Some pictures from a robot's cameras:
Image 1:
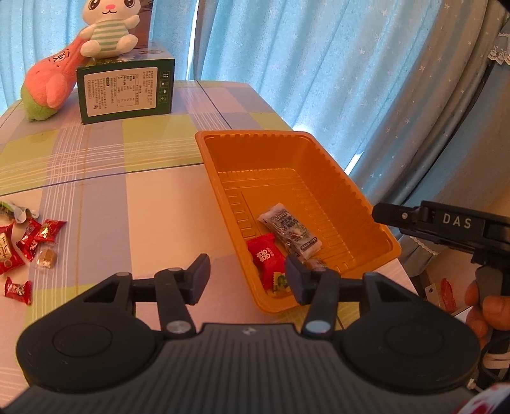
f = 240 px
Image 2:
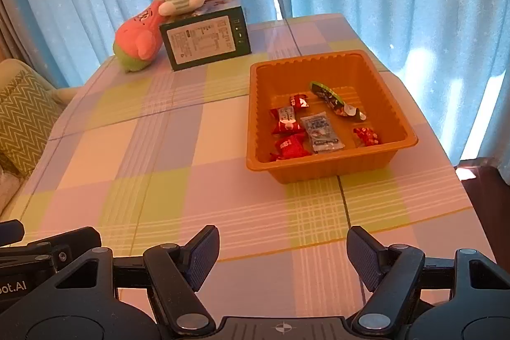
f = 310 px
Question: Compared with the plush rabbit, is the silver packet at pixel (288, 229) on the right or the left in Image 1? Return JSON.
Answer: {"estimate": "right"}

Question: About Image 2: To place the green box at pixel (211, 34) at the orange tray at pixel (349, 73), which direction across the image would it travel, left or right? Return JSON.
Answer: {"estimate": "right"}

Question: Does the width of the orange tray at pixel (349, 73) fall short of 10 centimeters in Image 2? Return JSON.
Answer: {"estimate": false}

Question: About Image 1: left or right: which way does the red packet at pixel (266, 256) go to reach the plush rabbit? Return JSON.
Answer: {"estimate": "left"}

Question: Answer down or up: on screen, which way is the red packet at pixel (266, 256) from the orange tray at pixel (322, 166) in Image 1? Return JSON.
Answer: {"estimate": "down"}

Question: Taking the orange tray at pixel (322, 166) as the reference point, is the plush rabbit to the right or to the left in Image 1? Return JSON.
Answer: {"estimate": "left"}

